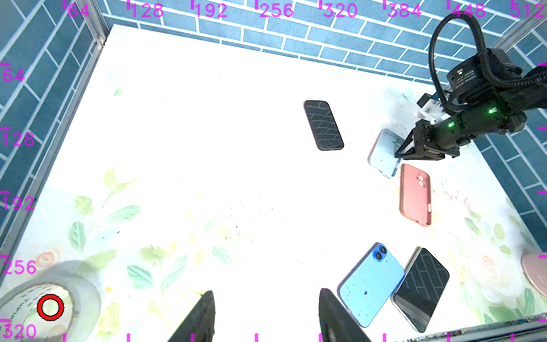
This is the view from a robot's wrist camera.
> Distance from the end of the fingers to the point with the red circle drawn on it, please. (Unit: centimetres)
34.8 cm
